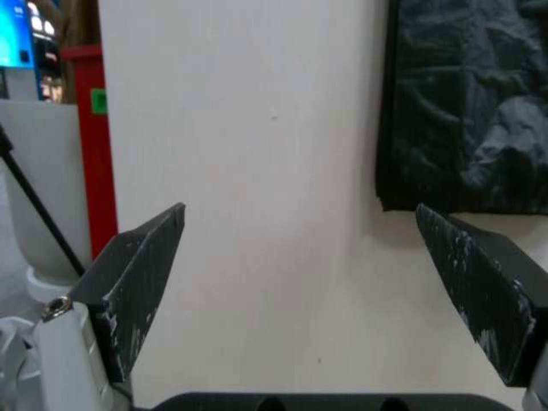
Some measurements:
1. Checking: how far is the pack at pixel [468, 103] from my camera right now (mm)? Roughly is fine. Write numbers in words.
Three hundred fifty-five millimetres
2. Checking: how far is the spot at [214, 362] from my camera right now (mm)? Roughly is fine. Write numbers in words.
Five hundred fifty millimetres
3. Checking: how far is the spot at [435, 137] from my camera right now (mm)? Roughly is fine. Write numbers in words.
Three hundred sixty-five millimetres
